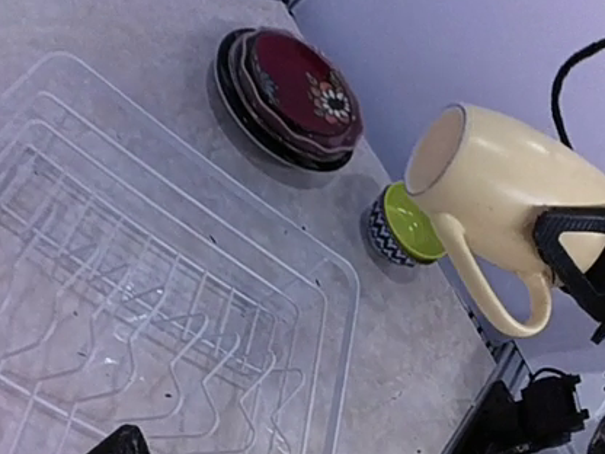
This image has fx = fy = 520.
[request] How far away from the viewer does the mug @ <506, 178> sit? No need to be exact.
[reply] Around 22cm.
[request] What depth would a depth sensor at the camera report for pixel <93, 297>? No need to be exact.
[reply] Roughly 39cm.
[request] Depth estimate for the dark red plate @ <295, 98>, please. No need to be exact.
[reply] Its depth is about 61cm.
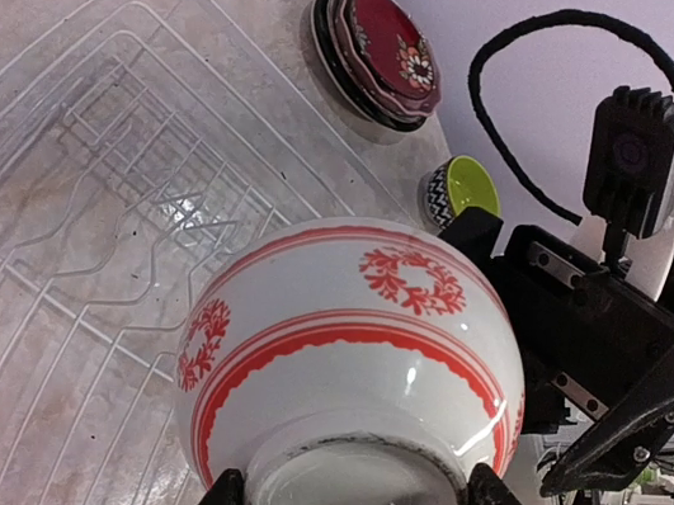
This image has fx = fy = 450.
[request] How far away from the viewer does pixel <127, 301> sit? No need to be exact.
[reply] Around 30cm.
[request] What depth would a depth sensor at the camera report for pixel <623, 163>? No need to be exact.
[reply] Roughly 14cm.
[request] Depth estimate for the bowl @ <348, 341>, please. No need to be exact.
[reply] Its depth is about 9cm.
